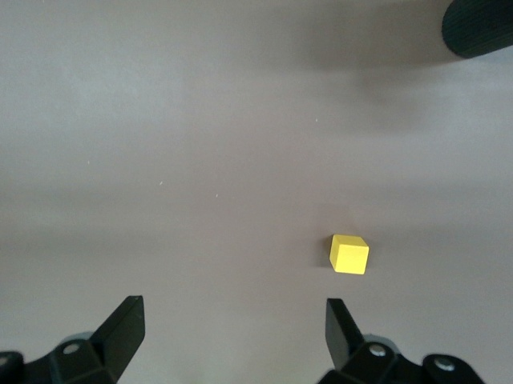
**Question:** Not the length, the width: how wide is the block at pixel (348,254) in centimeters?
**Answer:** approximately 6.5 cm

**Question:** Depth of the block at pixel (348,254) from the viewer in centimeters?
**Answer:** approximately 50.7 cm

